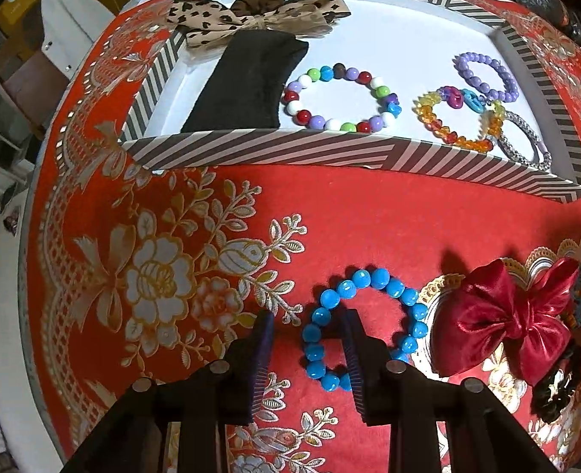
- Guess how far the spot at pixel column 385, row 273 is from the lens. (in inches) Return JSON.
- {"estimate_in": 4.7}
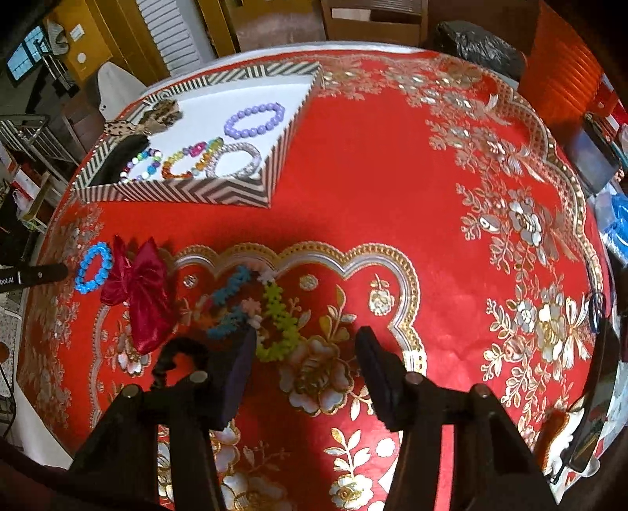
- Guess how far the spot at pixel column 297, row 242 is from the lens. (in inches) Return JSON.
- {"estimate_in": 6.6}
